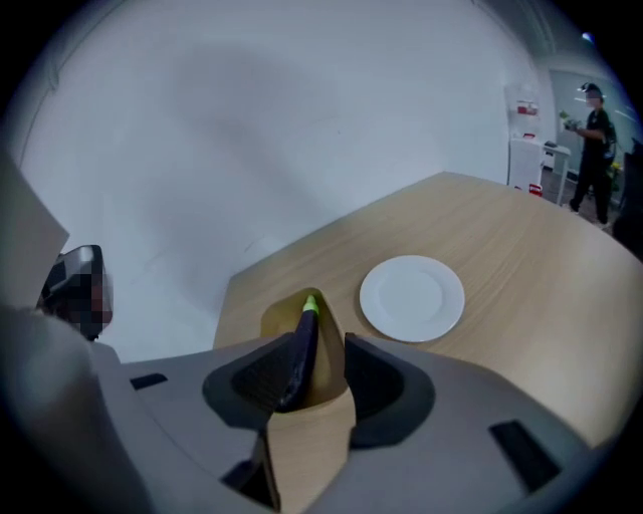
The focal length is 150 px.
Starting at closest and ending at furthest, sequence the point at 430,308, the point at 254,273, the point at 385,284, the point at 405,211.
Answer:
the point at 430,308 → the point at 385,284 → the point at 405,211 → the point at 254,273

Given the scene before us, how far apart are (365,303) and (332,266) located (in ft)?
0.42

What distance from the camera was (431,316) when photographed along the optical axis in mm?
158

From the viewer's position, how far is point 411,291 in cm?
19.7

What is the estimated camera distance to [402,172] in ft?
1.56

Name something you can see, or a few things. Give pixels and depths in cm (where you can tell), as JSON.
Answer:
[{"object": "dish", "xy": [279, 316]}, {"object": "white plate", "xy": [411, 297], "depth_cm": 19.1}, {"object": "eggplant", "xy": [301, 343]}]

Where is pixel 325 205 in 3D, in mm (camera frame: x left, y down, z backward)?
(-11, -168, -466)

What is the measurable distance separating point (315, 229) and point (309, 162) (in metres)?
0.21

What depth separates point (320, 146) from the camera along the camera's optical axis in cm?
37.6

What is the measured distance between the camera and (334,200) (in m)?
0.47

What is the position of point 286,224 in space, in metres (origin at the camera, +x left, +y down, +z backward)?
(0.109, -0.105, -0.464)

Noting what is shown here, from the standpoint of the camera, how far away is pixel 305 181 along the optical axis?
41.6cm

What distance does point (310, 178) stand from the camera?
1.362 feet

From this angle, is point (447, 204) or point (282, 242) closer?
point (447, 204)

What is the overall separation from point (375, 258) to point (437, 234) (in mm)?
143

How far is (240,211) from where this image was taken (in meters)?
0.41

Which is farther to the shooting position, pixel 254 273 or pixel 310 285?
pixel 254 273

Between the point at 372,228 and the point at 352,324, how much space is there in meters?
0.26
